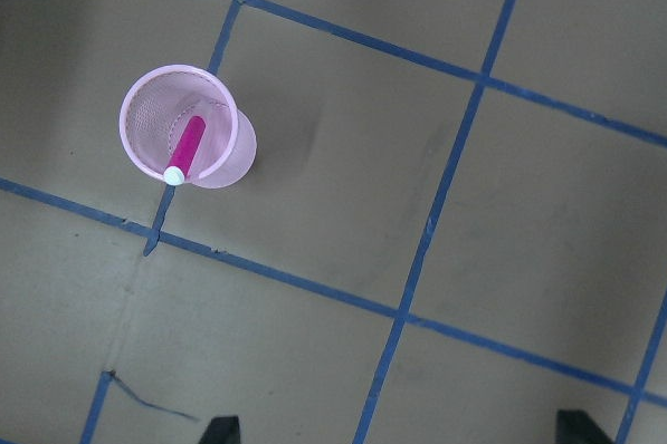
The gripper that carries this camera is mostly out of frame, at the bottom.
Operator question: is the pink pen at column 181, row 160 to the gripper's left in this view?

Yes.

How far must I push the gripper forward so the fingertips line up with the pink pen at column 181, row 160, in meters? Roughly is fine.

0.24m.

